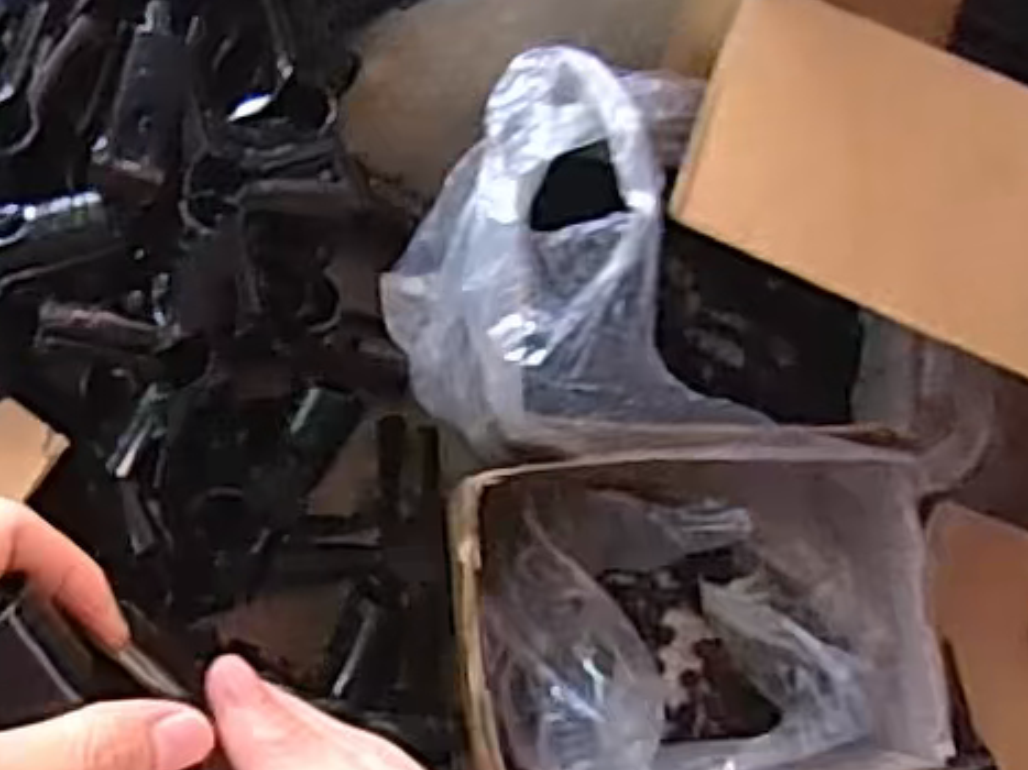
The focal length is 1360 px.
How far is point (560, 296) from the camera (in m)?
0.59
